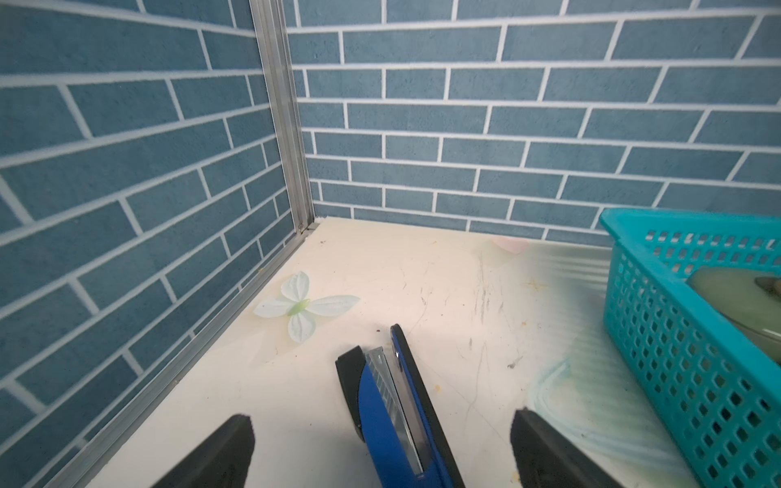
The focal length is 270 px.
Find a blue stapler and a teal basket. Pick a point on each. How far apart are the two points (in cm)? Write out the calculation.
Blue stapler: pixel (389, 402), depth ≈ 20.2 cm
Teal basket: pixel (692, 388), depth ≈ 17.3 cm
Gap across the image ≈ 19.4 cm
Depth gap = 20.2 - 17.3 = 2.9 cm
Straight-line distance = √(gap across the image² + depth gap²) = √(19.4² + 2.9²) = 19.6 cm
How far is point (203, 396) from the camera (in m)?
0.23
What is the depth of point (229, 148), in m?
0.37
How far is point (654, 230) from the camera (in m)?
0.26
